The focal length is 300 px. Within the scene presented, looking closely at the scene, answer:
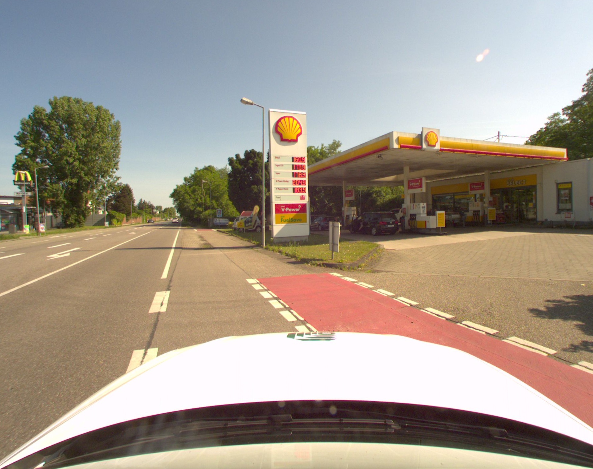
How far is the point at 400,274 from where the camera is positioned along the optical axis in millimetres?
8336

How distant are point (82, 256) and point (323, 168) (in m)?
15.5

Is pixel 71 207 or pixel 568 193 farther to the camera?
pixel 71 207

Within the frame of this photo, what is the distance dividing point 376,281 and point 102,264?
9207 millimetres

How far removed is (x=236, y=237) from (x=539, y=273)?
61.8 feet

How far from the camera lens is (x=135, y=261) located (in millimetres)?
11212

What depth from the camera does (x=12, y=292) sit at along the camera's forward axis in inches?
261

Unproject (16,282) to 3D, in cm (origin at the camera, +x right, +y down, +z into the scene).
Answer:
(-686, 115, 767)

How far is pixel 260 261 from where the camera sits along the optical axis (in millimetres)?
10855

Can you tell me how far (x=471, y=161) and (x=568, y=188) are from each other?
294 inches

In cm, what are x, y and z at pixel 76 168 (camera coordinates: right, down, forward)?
(-4027, -1205, 5571)

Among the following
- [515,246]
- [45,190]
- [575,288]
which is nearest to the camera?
[575,288]

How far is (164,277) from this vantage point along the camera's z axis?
26.0 feet

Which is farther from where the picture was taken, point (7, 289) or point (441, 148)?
point (441, 148)

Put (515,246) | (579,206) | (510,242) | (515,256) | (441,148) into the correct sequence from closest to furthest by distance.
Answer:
1. (515,256)
2. (515,246)
3. (510,242)
4. (441,148)
5. (579,206)

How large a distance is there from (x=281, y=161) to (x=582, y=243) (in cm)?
1400

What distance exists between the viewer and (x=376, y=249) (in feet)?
41.5

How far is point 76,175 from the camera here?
5688 cm

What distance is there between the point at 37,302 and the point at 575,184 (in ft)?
91.4

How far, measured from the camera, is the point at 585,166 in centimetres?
1884

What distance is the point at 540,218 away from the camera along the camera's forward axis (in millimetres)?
21904

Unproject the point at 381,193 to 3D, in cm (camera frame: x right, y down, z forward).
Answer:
(1239, -593, 4242)
